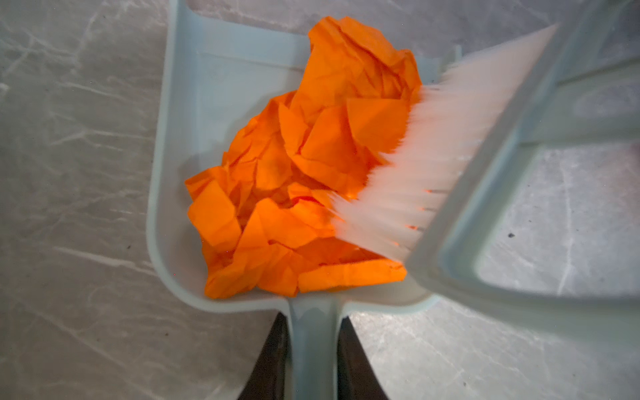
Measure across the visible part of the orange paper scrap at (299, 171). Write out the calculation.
True span ≈ 10.1 cm
Edges: (290, 296), (311, 30)
Span in the image = sqrt((311 - 290)^2 + (296 - 30)^2) = 267 px
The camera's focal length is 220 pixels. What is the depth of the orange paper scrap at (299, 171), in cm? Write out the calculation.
Distance = focal length * true span / span in the image = 220 * 10.1 / 267 = 8.3 cm
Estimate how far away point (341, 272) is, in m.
0.083
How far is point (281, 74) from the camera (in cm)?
10.6
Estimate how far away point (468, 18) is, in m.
0.122
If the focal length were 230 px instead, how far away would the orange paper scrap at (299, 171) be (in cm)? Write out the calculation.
Distance = focal length * true span / span in the image = 230 * 10.1 / 267 = 8.7 cm
